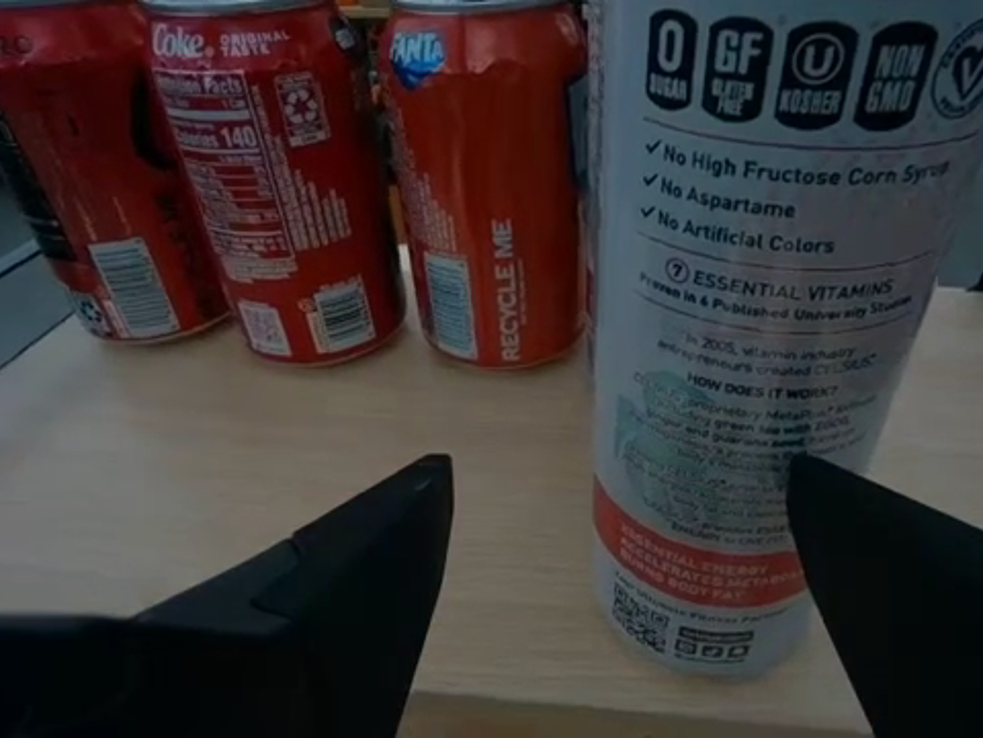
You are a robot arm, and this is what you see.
Moving straight along its axis, the tool tip reaches the level of the red can located at 259,60 after 10.7 centimetres.
The left/right displacement of the red can located at 259,60 relative to the tool tip is 9.6 centimetres left.
In the gripper's frame, the red can located at 259,60 sits relative to its pointing line, up or down, at 7.5 centimetres up.
